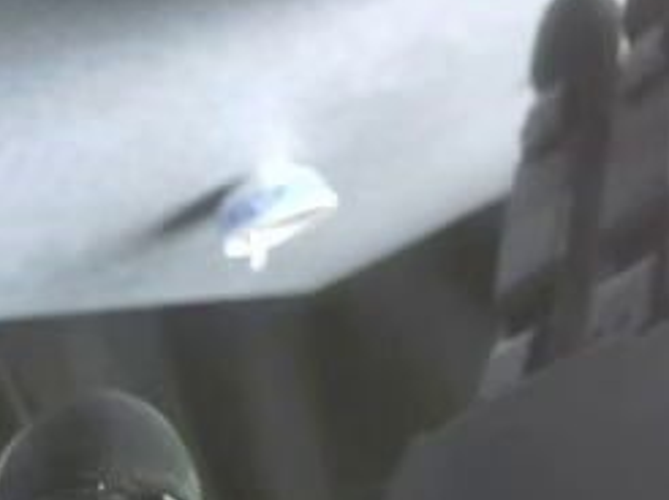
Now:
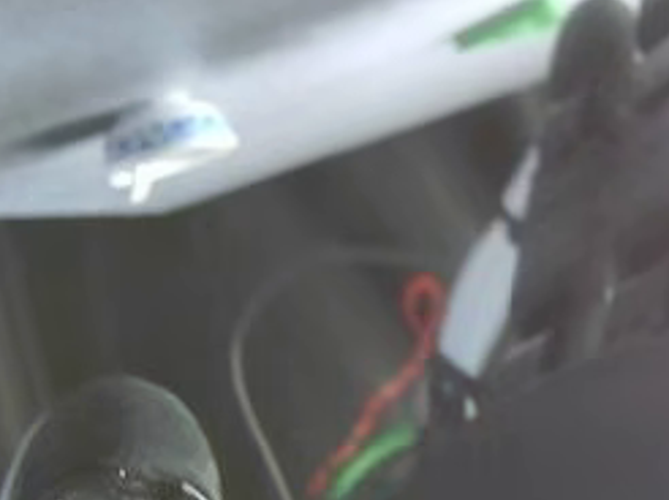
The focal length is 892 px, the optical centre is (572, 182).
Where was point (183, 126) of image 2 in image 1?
[284, 191]
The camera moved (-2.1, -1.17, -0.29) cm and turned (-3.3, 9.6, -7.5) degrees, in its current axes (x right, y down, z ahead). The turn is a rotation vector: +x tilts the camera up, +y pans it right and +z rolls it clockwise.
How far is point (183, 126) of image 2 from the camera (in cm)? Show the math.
In image 1: (284, 191)
Lens distortion: small
Corrected for the turn = (284, 191) rotated by (3.3, -9.6, 7.5) degrees = (112, 88)
Shift in x = 112 − 183 = -71 px
Pixels from centre = 112 − 572 = -460 px
Depth = (focal length × move right − pixels from centre × move ahead) ÷ shift = (892 × (-2.1) − (-460) × (-0.29)) ÷ (-71) = (-1873.2 − 133.4) ÷ (-71) = -2006.6 ÷ (-71) = 28.3 cm
